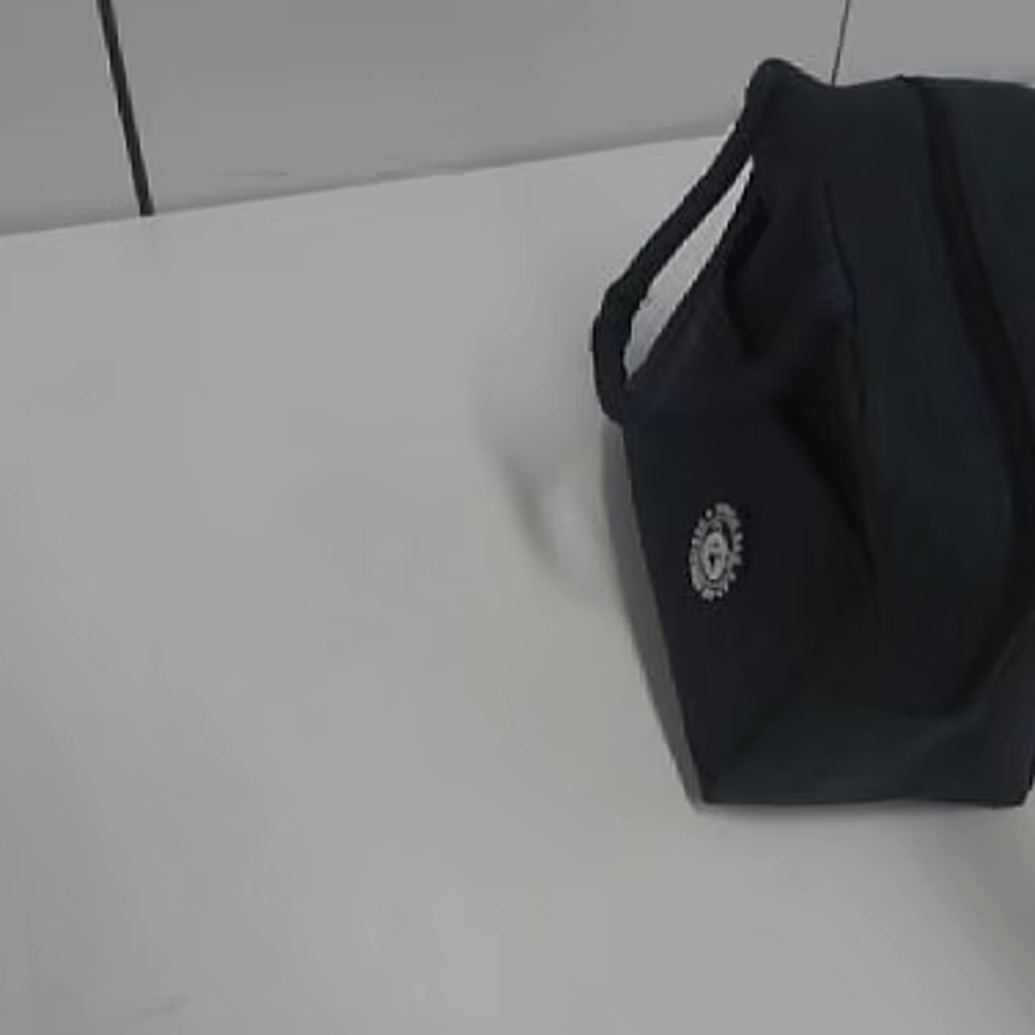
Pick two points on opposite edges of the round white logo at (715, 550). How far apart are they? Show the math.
Actual size ≈ 3.1 cm
Edge pixels: (715, 506), (715, 599)
Size in the image = 599 − 506 = 93 px
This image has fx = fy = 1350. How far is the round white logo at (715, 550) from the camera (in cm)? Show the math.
Distance = focal length × actual size ÷ size in the image = 1350 × 3.1 ÷ 93 = 45.0 cm
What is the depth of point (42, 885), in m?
0.41
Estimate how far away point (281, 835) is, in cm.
42.7
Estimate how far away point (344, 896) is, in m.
0.42
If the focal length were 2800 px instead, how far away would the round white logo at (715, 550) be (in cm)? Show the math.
Distance = focal length × actual size ÷ size in the image = 2800 × 3.1 ÷ 93 = 93.3 cm
